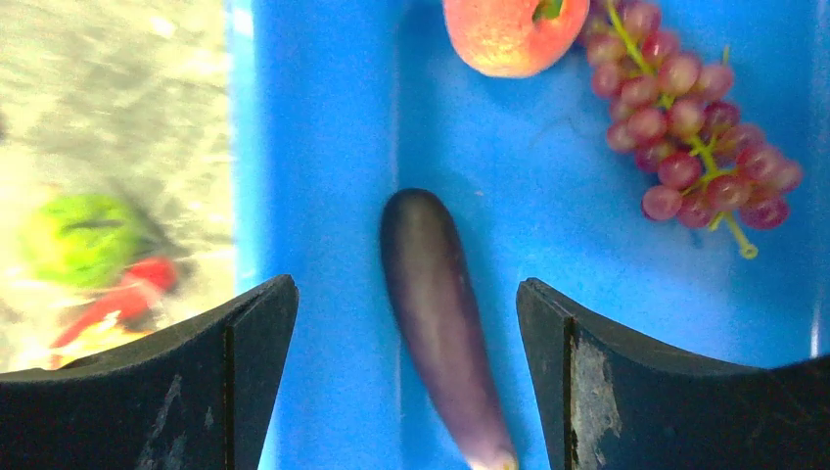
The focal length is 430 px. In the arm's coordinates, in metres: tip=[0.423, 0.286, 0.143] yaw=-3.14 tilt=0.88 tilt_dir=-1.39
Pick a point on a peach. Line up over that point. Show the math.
Peach: pixel (508, 44)
Where the gripper would land: (446, 265)
Gap right in the image ~ 0.034 m
Gap up in the image ~ 0.114 m
Image right, in the arm's axes = (cos(yaw), sin(yaw)) = (cos(-3.14), sin(-3.14)) = (-1.000, -0.002)
Image up, in the arm's axes = (-sin(yaw), cos(yaw)) = (0.002, -1.000)
Move = gap right * image right + gap up * image up = 0.034 * (-1.000, -0.002) + 0.114 * (0.002, -1.000) = (-0.034, -0.114) m
New position = tip + move = (0.423, 0.286) + (-0.034, -0.114) = (0.389, 0.172) m
Distance to move = sqrt((-0.034)**2 + (-0.114)**2) = 0.119 m
Lined up already (within 0.02 m)? 0.119 >= 0.02, so no
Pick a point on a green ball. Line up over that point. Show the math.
Green ball: pixel (81, 234)
Where the gripper would land: (446, 265)
Gap right in the image ~ -0.241 m
Gap up in the image ~ 0.015 m
Image right, in the arm's axes = (cos(yaw), sin(yaw)) = (cos(-3.14), sin(-3.14)) = (-1.000, -0.002)
Image up, in the arm's axes = (-sin(yaw), cos(yaw)) = (0.002, -1.000)
Move = gap right * image right + gap up * image up = -0.241 * (-1.000, -0.002) + 0.015 * (0.002, -1.000) = (0.241, -0.015) m
New position = tip + move = (0.423, 0.286) + (0.241, -0.015) = (0.664, 0.271) m
Distance to move = sqrt(0.241**2 + (-0.015)**2) = 0.241 m
Lined up already (within 0.02 m)? 0.241 >= 0.02, so no
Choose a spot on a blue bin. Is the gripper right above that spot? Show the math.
Blue bin: pixel (370, 117)
Where the gripper would land: (446, 265)
Gap right in the image ~ -0.041 m
Gap up in the image ~ 0.081 m
Image right, in the arm's axes = (cos(yaw), sin(yaw)) = (cos(-3.14), sin(-3.14)) = (-1.000, -0.002)
Image up, in the arm's axes = (-sin(yaw), cos(yaw)) = (0.002, -1.000)
Move = gap right * image right + gap up * image up = -0.041 * (-1.000, -0.002) + 0.081 * (0.002, -1.000) = (0.041, -0.081) m
New position = tip + move = (0.423, 0.286) + (0.041, -0.081) = (0.464, 0.205) m
Distance to move = sqrt(0.041**2 + (-0.081)**2) = 0.091 m
Lined up (within 0.02 m)? 0.091 >= 0.02, so no
